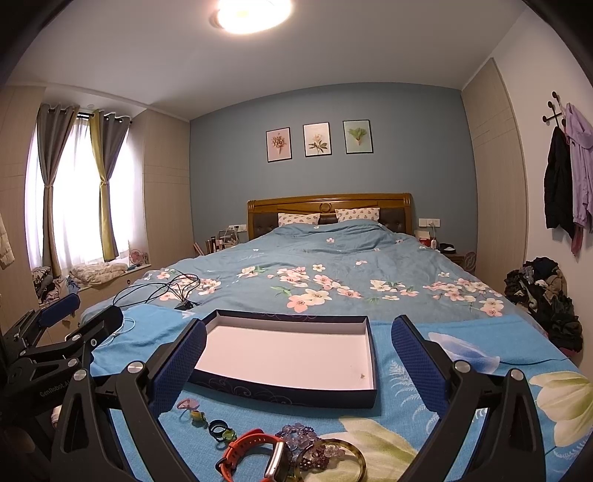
Q: How far do you reckon the surface at <262, 250> is from the surface at <240, 149>, in m?
A: roughly 1.66 m
Q: What is the distance between the camera and the surface at <240, 149>, in m?
A: roughly 2.53 m
Q: Distance between the surface at <176, 214> and the surface at <143, 113> please
[m]
A: roughly 1.43 m
Q: camera to the surface at <174, 320> longer than camera to the surface at <410, 138>? Reply YES or NO.
A: NO
Q: How distant is the surface at <174, 320> from the surface at <410, 138>, in m?
A: roughly 2.58 m
Q: how far away is the surface at <176, 214> from the camera in this shot
[m]
A: roughly 2.60 m
Q: Camera distance of the surface at <143, 113>, in m?
A: roughly 1.87 m
